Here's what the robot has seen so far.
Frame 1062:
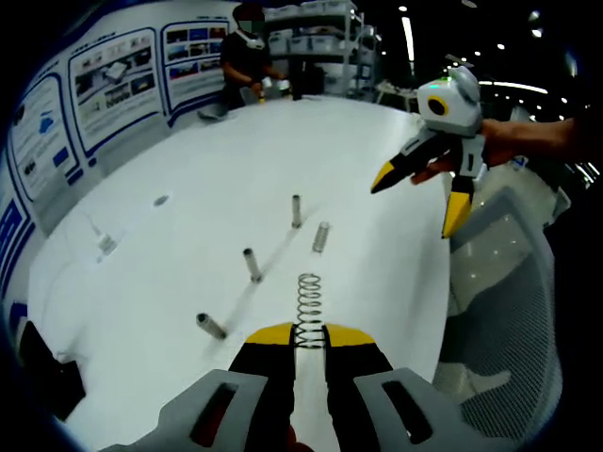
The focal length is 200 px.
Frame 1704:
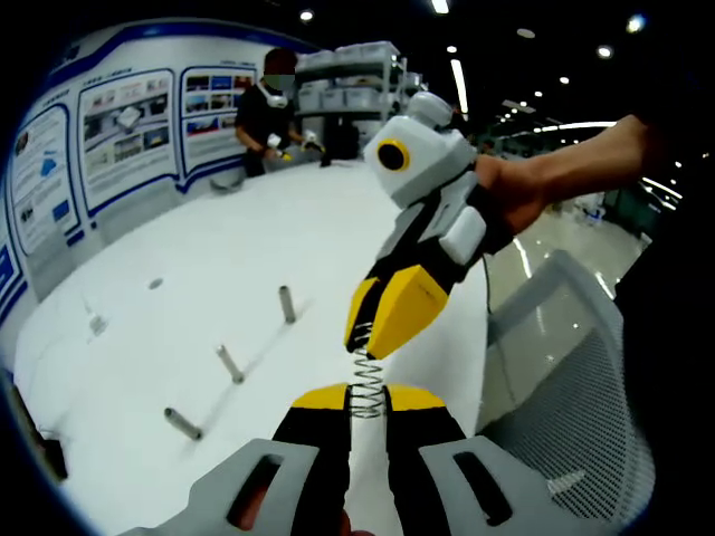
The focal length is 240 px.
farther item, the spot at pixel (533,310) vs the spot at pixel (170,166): The spot at pixel (170,166).
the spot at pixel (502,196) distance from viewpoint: 17 centimeters.
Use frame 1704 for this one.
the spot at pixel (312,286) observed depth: 39 centimeters.
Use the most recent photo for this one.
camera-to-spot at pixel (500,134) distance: 456 centimeters.
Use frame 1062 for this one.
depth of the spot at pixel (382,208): 37 centimeters.
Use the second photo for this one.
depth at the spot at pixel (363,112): 195 centimeters.
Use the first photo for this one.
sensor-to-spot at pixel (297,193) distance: 39 centimeters.
